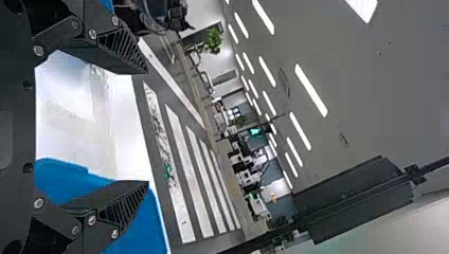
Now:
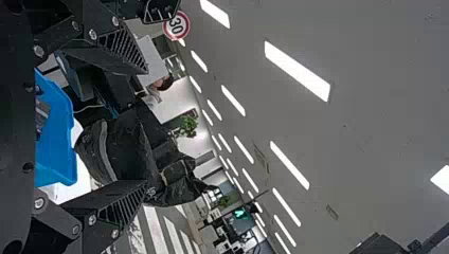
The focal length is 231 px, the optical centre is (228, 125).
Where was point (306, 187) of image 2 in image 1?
[324, 115]
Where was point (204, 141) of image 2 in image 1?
[228, 59]
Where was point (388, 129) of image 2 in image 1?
[428, 60]
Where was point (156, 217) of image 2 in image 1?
[179, 125]
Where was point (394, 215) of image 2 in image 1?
[404, 148]
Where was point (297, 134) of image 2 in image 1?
[325, 60]
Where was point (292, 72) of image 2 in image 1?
out of view
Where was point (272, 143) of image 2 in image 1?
[298, 67]
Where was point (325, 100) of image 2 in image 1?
[367, 20]
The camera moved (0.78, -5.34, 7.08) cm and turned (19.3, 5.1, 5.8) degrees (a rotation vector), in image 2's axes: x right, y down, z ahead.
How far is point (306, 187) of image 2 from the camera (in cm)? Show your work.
Match in image 1: (324, 115)
Lens distortion: small
Corrected for the turn = (324, 115) rotated by (-19.3, -5.1, -5.8) degrees = (306, 185)
Shift in y = 185 − 187 = -2 px, too small to triangulate
Depth by eye ≈ 444.4 cm
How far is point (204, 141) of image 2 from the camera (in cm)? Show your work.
Match in image 1: (228, 59)
Lens distortion: small
Corrected for the turn = (228, 59) rotated by (-19.3, -5.1, -5.8) degrees = (205, 140)
Shift in x = 205 − 204 = 1 px, too small to triangulate
Depth by eye ≈ 806.4 cm
